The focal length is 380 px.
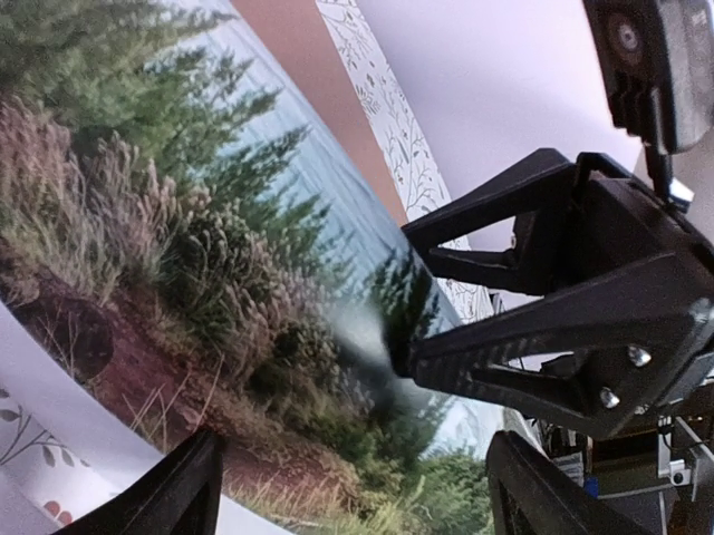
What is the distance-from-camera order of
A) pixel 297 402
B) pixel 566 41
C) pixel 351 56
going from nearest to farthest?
pixel 297 402 < pixel 351 56 < pixel 566 41

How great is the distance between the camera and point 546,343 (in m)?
0.088

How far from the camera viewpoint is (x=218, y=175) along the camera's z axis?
0.077m

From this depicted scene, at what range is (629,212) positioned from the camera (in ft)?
0.324

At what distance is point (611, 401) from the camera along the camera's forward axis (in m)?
0.095

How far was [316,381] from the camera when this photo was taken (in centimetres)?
9.5

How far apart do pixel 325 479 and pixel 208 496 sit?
41 millimetres

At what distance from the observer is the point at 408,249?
10.8 cm

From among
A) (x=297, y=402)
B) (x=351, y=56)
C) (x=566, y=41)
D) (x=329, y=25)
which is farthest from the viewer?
(x=566, y=41)

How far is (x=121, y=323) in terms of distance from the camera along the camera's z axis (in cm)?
7.5

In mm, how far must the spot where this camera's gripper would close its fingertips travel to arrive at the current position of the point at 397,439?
22

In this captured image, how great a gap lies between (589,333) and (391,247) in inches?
2.25

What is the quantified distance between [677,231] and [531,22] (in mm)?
475

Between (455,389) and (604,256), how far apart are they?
0.074 m

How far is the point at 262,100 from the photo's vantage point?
81 mm

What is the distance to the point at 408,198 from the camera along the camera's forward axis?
1.277ft

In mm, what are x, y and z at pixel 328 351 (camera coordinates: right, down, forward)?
(-6, 23, 94)

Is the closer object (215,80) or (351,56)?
(215,80)

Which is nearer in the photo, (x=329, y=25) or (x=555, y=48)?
(x=329, y=25)

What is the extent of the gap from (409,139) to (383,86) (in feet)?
0.244

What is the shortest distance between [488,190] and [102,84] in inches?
4.96

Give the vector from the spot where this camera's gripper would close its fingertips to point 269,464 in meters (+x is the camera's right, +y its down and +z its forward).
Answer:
(-0.026, 0.010, 0.009)

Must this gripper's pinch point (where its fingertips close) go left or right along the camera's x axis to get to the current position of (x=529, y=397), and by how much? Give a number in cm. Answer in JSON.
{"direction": "right", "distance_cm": 5.3}

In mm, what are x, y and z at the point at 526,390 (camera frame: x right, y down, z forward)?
(53, 39, 103)

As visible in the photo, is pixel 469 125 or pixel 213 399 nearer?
pixel 213 399

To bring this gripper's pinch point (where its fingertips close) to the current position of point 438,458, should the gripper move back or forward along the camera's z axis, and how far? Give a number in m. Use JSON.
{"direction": "forward", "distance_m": 0.026}

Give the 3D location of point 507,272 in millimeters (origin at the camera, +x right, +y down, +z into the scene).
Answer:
(65, 4, 151)
